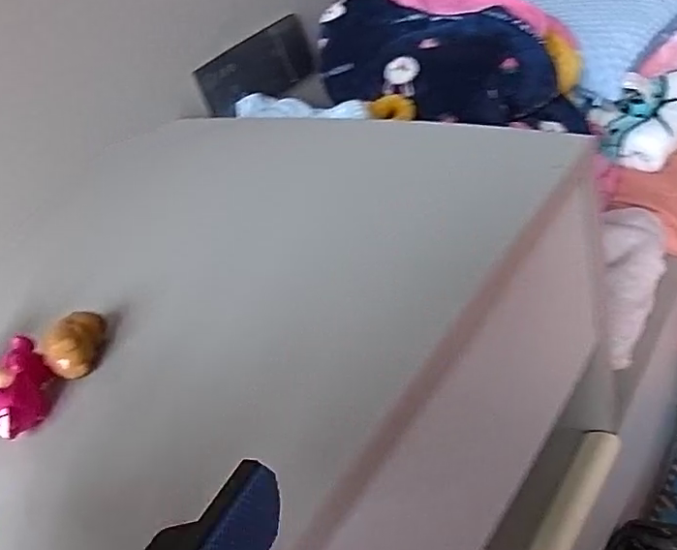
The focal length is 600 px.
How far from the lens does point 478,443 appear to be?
30.2 cm

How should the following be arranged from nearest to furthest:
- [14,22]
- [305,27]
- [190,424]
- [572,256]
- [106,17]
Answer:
[190,424], [572,256], [14,22], [106,17], [305,27]

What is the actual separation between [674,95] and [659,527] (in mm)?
596

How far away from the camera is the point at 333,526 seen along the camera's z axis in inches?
8.56

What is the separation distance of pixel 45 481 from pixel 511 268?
0.900ft

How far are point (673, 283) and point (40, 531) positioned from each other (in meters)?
0.679

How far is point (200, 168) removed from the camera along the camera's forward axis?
50.8cm

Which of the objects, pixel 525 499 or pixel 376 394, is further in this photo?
pixel 525 499

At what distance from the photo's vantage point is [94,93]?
58.7cm

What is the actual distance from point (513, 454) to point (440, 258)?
0.457 feet

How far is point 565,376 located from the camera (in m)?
0.386

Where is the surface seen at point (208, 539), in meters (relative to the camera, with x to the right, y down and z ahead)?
(-0.023, 0.042, 0.089)

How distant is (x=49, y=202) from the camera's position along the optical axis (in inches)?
22.72

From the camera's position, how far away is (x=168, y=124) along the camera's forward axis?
2.160 feet

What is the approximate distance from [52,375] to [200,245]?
0.132 metres

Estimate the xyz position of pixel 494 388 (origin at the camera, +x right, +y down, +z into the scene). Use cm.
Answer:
(8.1, 6.0, 30.2)

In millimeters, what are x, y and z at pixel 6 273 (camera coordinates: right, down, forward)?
(-333, -6, 526)

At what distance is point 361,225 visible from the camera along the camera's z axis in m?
0.347

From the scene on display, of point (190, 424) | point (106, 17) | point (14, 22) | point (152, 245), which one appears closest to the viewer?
point (190, 424)

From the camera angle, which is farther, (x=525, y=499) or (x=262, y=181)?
(x=525, y=499)

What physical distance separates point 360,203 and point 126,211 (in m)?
0.247

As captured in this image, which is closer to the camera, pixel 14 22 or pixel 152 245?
pixel 152 245

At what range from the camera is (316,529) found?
0.211 m
